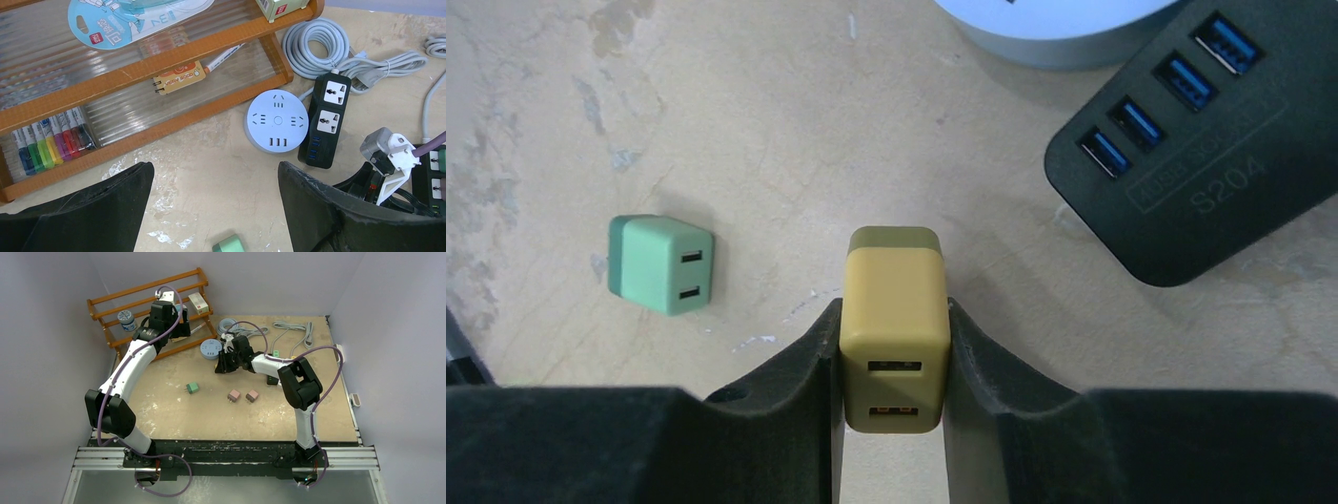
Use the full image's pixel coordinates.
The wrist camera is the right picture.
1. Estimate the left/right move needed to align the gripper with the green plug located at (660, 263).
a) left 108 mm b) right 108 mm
a) left 108 mm
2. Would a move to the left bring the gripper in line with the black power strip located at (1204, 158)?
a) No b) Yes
a) No
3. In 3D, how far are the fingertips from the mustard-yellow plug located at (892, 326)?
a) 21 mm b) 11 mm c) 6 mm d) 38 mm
d) 38 mm
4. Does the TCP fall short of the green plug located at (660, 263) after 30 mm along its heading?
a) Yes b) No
a) Yes
